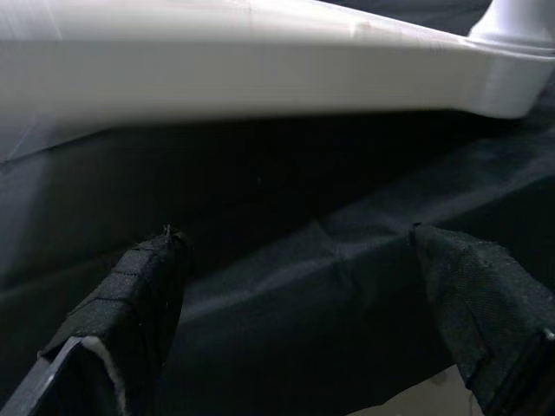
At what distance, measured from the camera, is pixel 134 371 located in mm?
68

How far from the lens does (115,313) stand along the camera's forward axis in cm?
6.2

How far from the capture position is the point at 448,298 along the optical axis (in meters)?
0.081

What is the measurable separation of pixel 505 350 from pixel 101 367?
0.240 ft

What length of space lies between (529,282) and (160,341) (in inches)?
3.03

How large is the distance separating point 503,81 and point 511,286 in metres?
0.191

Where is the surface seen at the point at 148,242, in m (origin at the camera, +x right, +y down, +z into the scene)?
(-0.033, 0.009, 0.089)

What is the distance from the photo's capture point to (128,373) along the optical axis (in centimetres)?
6.5

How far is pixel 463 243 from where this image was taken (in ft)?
0.270

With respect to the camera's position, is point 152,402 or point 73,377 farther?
point 152,402

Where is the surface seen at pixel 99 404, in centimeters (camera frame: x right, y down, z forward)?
(-3.1, 3.4, 6.0)

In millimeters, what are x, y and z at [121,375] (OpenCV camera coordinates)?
(-29, 31, 63)

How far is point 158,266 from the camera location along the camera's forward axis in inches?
3.09

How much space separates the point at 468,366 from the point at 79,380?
7.6 centimetres

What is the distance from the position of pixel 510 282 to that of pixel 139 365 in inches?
2.93

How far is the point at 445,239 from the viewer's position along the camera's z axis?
8.7 centimetres

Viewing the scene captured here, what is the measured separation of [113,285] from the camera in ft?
0.230

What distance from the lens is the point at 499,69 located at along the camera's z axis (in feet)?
0.679

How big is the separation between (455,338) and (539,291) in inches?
0.90
